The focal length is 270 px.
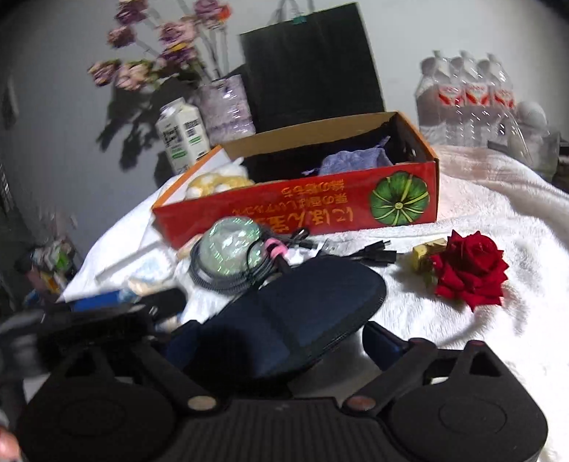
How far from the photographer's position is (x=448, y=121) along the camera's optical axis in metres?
0.482

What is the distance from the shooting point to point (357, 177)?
0.769 feet

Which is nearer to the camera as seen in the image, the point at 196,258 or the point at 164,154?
the point at 196,258

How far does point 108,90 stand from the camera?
72.4cm

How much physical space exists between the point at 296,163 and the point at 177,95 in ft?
1.638

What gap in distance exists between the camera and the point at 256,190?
0.877 feet

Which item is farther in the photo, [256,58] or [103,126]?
[103,126]

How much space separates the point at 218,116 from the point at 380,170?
1.424ft

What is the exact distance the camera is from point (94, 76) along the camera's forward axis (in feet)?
1.498

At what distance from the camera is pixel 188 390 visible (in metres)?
0.056

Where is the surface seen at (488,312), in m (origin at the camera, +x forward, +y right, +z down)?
(0.131, 0.129, 0.048)

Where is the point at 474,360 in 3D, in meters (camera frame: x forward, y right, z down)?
(0.069, 0.066, 0.043)

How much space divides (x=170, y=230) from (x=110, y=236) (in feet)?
0.478

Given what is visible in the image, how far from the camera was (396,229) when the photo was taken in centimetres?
24.9

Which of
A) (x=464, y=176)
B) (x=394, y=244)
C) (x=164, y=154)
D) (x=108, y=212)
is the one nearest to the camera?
(x=394, y=244)

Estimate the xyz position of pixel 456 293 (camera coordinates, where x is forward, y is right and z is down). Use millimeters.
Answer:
(148, 112, 38)

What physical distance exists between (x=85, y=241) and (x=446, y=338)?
1.728 m

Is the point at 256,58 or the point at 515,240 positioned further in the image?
the point at 256,58

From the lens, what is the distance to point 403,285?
0.615 ft

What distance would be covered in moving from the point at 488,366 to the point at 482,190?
0.885ft

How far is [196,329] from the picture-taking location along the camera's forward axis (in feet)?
0.404

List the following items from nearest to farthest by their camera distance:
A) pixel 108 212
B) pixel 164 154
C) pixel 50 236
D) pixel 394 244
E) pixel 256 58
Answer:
pixel 394 244, pixel 256 58, pixel 164 154, pixel 108 212, pixel 50 236

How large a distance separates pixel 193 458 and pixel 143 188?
103.2cm
